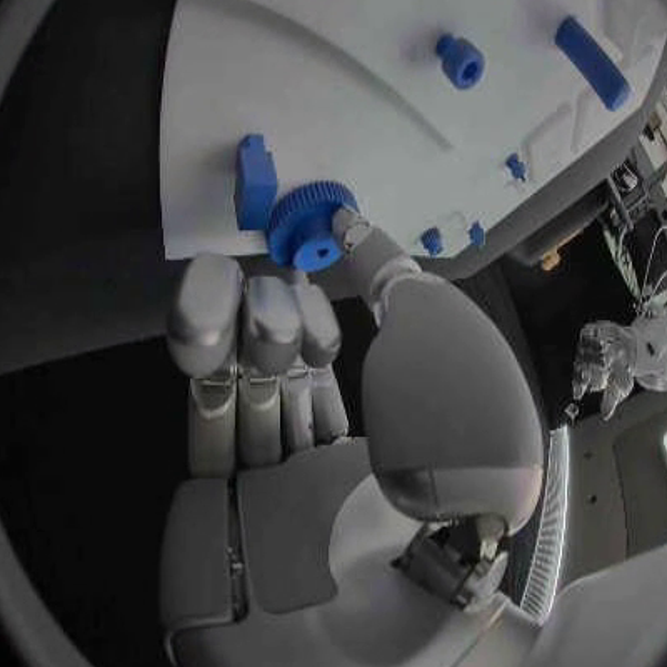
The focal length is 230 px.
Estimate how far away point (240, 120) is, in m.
0.067
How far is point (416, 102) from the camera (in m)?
0.080
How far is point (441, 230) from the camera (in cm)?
23.1
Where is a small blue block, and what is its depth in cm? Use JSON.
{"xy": [254, 177], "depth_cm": 6.6}
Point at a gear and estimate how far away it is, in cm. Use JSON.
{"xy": [309, 224], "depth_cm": 12.2}
